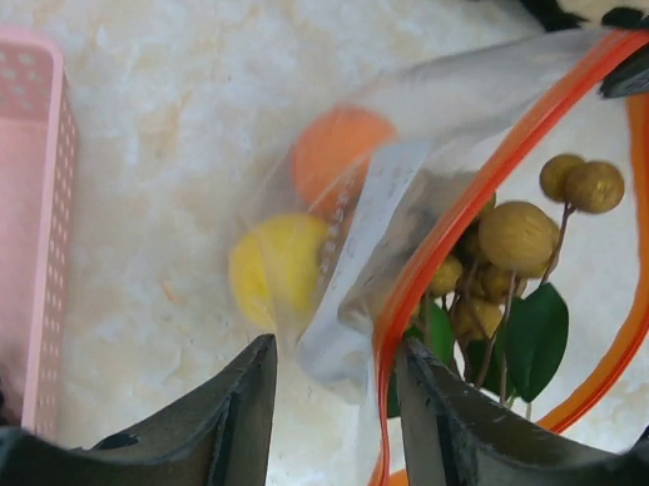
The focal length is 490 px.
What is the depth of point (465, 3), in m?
0.471
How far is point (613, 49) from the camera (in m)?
0.148
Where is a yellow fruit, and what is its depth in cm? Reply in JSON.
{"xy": [519, 236], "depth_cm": 18.1}
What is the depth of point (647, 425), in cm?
42.8
